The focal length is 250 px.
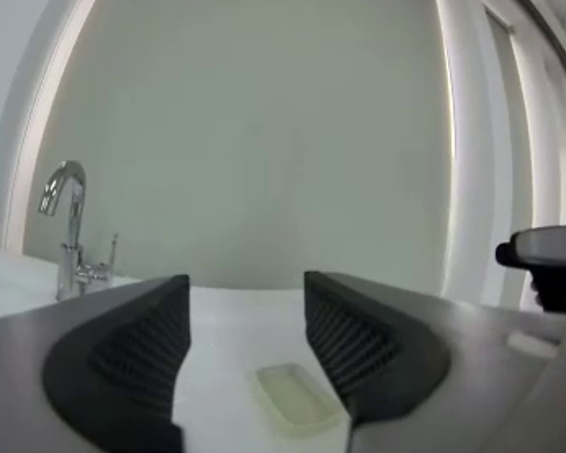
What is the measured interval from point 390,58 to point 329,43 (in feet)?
0.947

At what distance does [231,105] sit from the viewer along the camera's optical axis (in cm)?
59.2

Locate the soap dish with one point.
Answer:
(291, 396)

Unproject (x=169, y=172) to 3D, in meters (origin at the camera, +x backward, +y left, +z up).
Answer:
(-0.559, 0.281, 0.126)

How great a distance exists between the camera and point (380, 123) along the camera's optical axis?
79.1 centimetres

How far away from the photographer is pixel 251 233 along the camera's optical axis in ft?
2.164

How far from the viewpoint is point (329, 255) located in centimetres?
76.2

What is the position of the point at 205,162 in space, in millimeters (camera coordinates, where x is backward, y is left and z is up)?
(-589, 197, 158)

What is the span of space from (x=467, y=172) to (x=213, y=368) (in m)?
1.170

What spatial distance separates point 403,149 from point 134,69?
0.919 metres

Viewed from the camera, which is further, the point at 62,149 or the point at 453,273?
the point at 453,273

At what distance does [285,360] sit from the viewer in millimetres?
394

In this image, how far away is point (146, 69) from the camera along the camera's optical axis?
0.491 m

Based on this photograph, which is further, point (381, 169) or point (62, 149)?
point (381, 169)

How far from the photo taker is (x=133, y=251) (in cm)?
55.2

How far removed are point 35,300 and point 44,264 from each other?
92 mm

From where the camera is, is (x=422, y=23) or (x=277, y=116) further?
(x=422, y=23)

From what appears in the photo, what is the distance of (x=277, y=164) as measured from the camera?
26.10 inches
